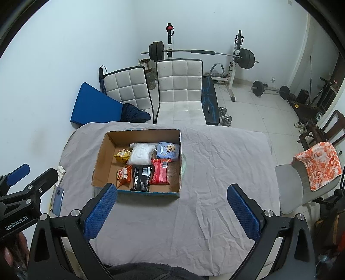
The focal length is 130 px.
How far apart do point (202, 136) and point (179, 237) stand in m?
0.460

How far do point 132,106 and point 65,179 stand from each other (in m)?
0.823

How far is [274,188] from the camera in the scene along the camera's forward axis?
0.465 metres

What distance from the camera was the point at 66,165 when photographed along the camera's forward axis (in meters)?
0.561

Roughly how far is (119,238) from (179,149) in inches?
18.05

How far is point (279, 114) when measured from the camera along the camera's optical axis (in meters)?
1.722

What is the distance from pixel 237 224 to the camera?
1.363 feet

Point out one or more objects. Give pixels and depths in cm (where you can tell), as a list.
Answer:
- orange cloth (316, 165)
- open cardboard box (101, 157): 51.0 cm

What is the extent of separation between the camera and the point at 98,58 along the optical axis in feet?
2.645

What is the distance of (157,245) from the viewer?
39.6 cm

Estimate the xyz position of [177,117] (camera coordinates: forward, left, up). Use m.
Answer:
(1.125, -0.054, 0.250)

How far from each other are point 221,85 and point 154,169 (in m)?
2.181

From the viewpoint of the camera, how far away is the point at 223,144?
23.73 inches

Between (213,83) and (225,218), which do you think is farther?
(213,83)

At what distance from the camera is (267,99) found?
6.289 feet

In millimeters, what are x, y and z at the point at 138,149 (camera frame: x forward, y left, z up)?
(554, 139, -13)

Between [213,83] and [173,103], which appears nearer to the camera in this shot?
[173,103]

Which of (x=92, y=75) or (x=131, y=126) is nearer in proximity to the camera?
(x=131, y=126)
